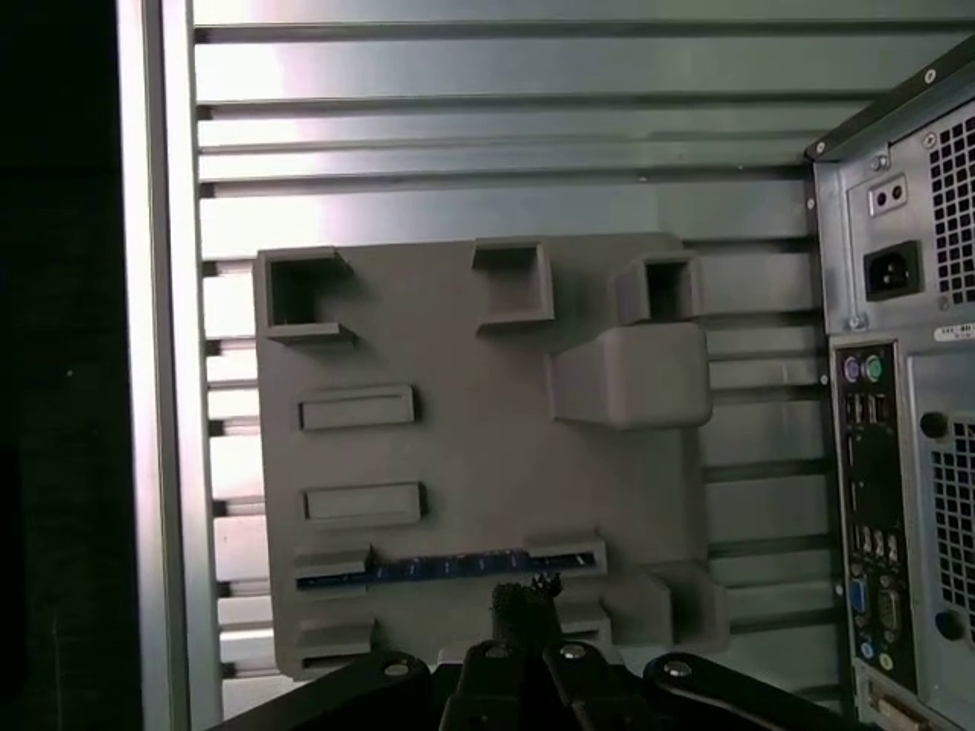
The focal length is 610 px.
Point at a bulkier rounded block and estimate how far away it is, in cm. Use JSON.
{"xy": [628, 373], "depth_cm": 16.4}
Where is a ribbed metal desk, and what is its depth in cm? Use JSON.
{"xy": [459, 136], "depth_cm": 30.9}
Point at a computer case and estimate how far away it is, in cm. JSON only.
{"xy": [899, 379], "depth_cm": 26.1}
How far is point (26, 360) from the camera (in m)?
1.037
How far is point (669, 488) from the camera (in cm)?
30.5
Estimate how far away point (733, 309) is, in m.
0.317
